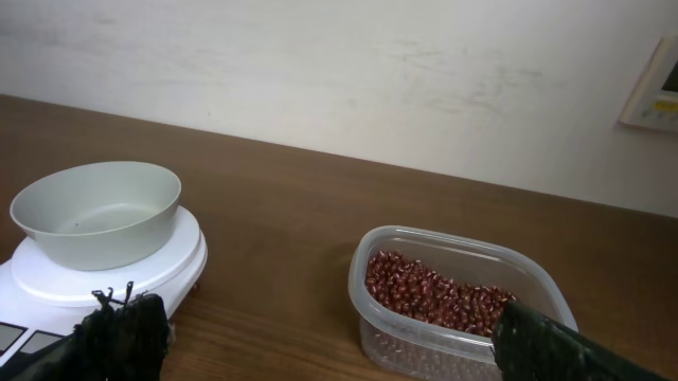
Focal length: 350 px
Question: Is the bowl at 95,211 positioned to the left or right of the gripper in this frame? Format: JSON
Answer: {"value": "left"}

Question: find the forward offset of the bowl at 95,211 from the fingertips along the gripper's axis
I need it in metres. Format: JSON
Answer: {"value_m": 0.218}

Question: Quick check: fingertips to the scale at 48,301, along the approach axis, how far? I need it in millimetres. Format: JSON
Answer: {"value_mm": 120}

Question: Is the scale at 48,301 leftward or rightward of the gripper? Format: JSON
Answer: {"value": "left"}

